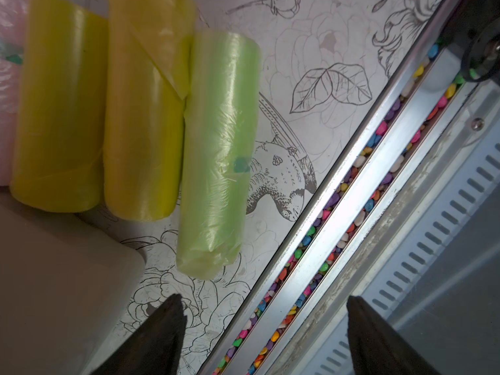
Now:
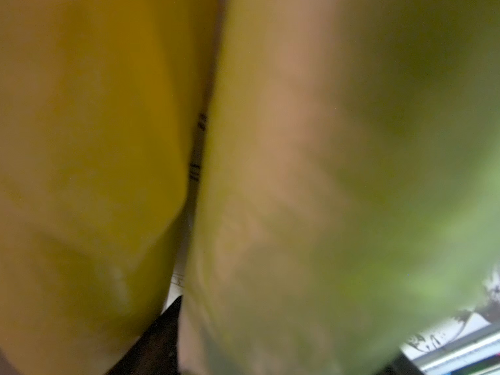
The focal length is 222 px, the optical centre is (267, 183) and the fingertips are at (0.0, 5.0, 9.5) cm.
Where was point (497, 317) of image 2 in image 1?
[313, 190]
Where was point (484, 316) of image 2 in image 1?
[309, 191]
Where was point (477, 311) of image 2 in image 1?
[306, 188]
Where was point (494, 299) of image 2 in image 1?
[309, 180]
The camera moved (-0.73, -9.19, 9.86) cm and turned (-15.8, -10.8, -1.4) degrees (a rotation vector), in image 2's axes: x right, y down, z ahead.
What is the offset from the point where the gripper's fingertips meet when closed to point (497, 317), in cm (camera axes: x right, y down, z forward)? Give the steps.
Same point in image 1: (313, 190)
Lens distortion: small
Corrected for the turn = (313, 190) rotated by (15.8, 10.8, 1.4) degrees = (362, 128)
Shift in y = 128 - 317 = -189 px
Pixels from centre = 128 - 183 = -55 px
Depth = (focal length * move down - pixels from centre * move ahead) / shift = (222 * (-9.19) - (-55) * 9.86) / (-189) = (-2040.18 - (-542.3)) / (-189) = -1497.88 / (-189) = 7.9 cm
Right of the camera ≈ 8.3 cm
Down from the camera ≈ 4.5 cm
Offset = (right, down, depth) - fingertips = (8.3, 4.5, 7.9) - (0.0, 5.0, 9.5) = (8.3, -0.5, -1.6) cm
Would the fingertips close on that exact spot? no
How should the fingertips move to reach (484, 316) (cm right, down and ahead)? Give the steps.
Same point in image 1: (309, 191)
Lens distortion: small
Corrected for the turn = (309, 191) rotated by (15.8, 10.8, 1.4) degrees = (357, 129)
Shift in y = 129 - 316 = -187 px
Pixels from centre = 129 - 183 = -54 px
Depth = (focal length * move down - pixels from centre * move ahead) / shift = (222 * (-9.19) - (-54) * 9.86) / (-187) = (-2040.18 - (-532.44)) / (-187) = -1507.74 / (-187) = 8.1 cm
Right of the camera ≈ 7.9 cm
Down from the camera ≈ 4.6 cm
Offset = (right, down, depth) - fingertips = (7.9, 4.6, 8.1) - (0.0, 5.0, 9.5) = (7.9, -0.4, -1.4) cm
Would the fingertips close on that exact spot? no
